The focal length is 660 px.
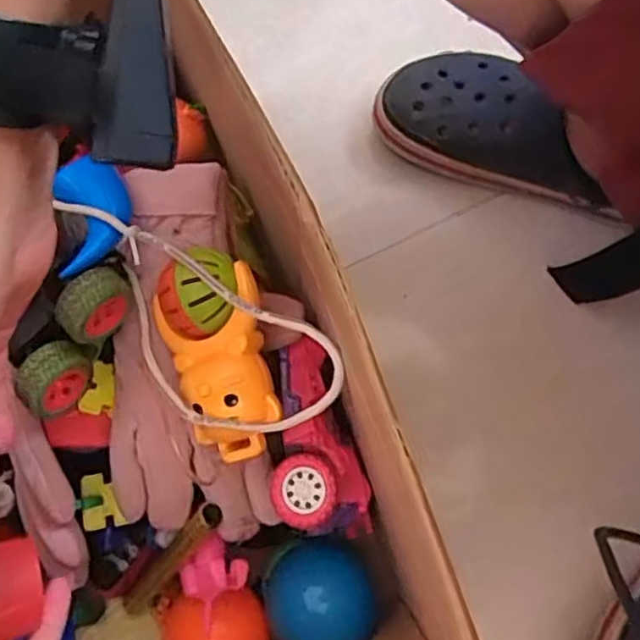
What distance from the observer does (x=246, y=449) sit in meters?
0.35

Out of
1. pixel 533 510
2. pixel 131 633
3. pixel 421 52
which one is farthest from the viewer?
pixel 421 52

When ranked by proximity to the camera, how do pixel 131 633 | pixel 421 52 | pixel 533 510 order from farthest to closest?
pixel 421 52
pixel 533 510
pixel 131 633

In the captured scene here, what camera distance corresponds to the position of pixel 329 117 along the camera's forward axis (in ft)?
1.78

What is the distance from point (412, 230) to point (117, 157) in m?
0.33

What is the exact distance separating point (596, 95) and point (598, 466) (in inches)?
11.57

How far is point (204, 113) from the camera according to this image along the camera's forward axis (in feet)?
1.41

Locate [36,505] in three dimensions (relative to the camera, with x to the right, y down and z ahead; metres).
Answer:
(-0.150, 0.095, 0.359)

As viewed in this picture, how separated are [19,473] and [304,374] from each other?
6.35 inches

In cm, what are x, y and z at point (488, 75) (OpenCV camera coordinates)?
(13.5, -19.7, 51.4)

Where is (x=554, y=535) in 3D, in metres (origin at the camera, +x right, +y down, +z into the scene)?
(0.157, 0.141, 0.492)

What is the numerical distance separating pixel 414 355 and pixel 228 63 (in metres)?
0.30

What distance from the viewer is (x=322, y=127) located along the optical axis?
1.766ft

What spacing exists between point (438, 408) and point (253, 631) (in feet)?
0.66

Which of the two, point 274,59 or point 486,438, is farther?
point 274,59

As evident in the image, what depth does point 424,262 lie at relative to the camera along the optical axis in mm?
528

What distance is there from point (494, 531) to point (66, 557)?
0.28m

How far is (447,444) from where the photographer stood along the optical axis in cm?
51.6

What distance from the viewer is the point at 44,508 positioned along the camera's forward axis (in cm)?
36.1

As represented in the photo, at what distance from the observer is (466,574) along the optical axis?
0.49m

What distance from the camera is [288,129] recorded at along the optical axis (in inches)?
21.17

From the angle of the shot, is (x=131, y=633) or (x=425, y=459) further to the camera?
(x=425, y=459)
